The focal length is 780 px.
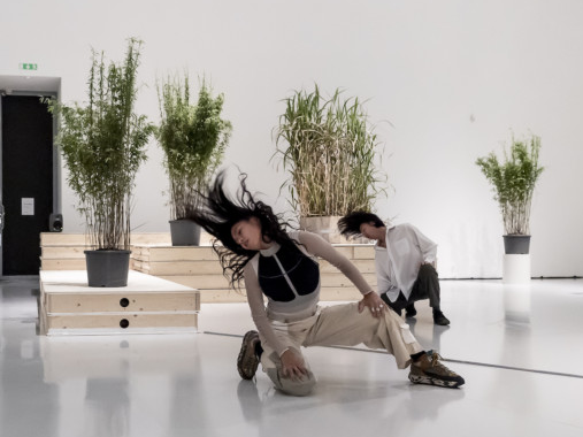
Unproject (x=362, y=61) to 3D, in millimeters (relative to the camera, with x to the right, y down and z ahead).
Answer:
(874, -1925, 9625)

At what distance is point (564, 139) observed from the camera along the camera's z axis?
1021 centimetres

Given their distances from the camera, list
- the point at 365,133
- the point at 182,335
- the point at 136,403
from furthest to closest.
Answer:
the point at 365,133 > the point at 182,335 > the point at 136,403

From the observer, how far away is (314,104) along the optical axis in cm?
857

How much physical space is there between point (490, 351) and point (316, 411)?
5.40 ft

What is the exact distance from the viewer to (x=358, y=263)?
7.42m

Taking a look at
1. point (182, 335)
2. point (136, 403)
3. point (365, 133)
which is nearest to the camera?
point (136, 403)

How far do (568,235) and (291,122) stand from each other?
4.21 metres

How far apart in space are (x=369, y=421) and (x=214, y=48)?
720 centimetres

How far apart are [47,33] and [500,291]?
5.64 meters

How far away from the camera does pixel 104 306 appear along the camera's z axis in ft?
15.4

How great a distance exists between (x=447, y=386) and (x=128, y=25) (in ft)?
23.0

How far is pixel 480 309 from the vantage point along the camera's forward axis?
20.1 ft

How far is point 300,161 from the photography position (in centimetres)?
826

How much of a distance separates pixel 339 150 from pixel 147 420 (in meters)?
5.89

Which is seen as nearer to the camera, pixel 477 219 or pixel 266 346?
pixel 266 346

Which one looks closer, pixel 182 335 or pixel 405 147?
pixel 182 335

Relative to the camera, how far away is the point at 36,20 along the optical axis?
8.70 metres

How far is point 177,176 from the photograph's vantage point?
7409 millimetres

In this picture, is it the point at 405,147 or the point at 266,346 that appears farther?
the point at 405,147

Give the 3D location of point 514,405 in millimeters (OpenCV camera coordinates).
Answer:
(783, 656, 2764)

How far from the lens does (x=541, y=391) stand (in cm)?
301

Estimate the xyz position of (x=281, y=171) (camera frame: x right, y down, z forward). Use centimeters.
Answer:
(-12, -55, 928)
